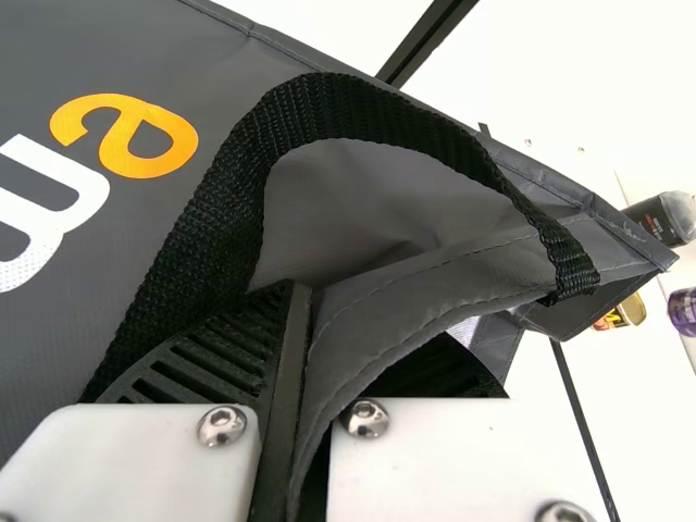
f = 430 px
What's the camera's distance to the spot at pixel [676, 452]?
Approximately 53 cm.
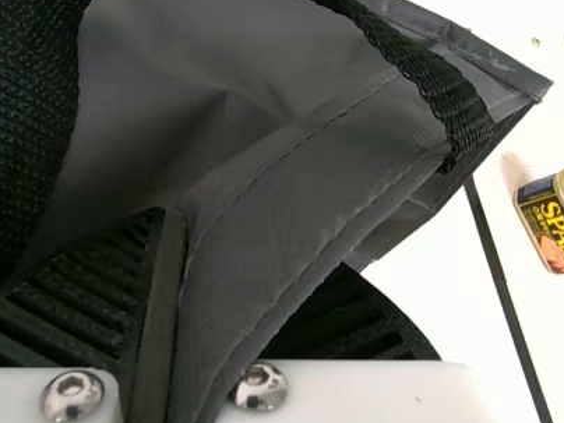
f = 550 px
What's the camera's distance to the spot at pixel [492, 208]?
Approximately 54 cm.
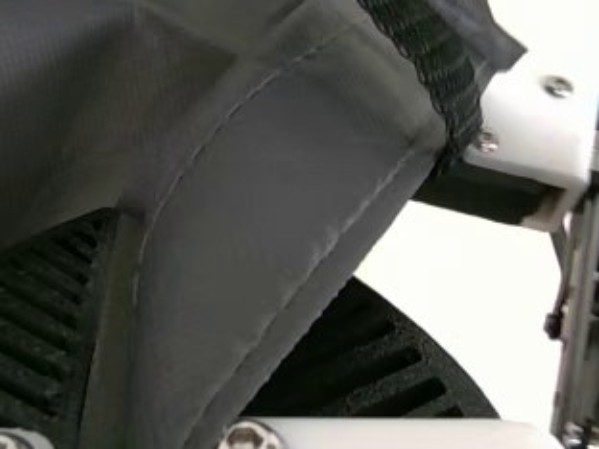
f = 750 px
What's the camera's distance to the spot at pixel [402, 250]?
Approximately 45 cm.
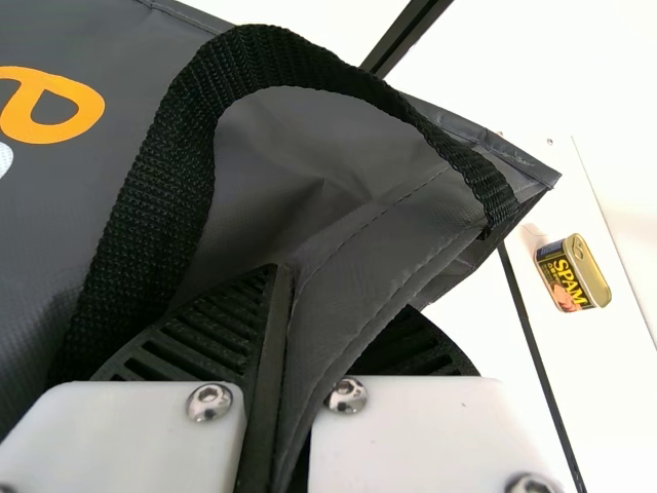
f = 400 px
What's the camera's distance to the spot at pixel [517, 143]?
Approximately 62 cm.
